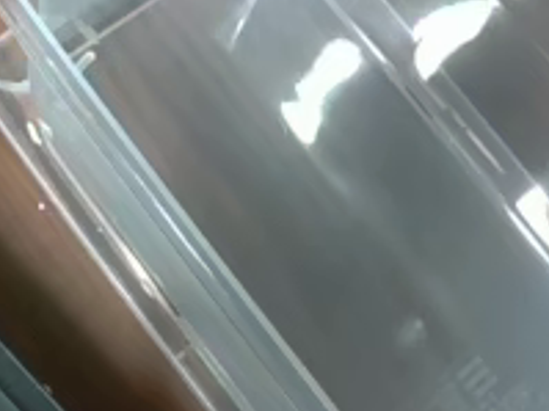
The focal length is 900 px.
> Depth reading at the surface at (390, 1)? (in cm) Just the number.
34
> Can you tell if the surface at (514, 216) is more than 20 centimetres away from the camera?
Yes.
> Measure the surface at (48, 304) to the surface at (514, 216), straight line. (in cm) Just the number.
17
